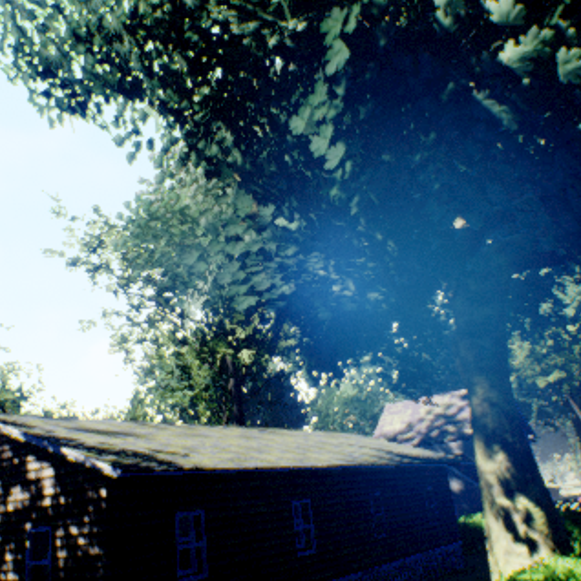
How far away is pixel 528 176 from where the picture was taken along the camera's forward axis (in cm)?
943

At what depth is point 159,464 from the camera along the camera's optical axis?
43.6 ft

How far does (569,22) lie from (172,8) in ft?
27.1

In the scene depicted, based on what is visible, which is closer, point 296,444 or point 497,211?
point 497,211

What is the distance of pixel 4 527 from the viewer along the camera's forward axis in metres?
15.1

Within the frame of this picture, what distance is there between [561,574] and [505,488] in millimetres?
5089

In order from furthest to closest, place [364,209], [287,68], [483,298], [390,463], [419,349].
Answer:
[419,349] → [390,463] → [483,298] → [364,209] → [287,68]

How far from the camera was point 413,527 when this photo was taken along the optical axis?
24.6 meters

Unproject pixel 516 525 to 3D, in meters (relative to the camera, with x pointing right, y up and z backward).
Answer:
(5.96, -6.21, -16.10)

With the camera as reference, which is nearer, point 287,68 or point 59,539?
point 287,68

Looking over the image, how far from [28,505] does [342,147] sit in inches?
466

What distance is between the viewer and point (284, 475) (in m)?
18.5

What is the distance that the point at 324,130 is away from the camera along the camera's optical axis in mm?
9865

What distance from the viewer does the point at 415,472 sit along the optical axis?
26.2 metres

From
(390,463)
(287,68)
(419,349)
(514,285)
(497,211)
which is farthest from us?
(514,285)

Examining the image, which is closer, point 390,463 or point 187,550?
point 390,463

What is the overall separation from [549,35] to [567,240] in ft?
28.3

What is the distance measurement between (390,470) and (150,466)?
1394cm

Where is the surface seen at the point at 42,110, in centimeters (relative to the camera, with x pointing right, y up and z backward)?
(-615, 449, -1406)

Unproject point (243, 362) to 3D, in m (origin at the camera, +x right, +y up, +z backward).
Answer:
(-2.77, -4.13, -34.07)

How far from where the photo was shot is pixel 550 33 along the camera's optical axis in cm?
730

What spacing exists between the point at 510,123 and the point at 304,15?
4.84 m

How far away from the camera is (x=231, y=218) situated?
17933 millimetres
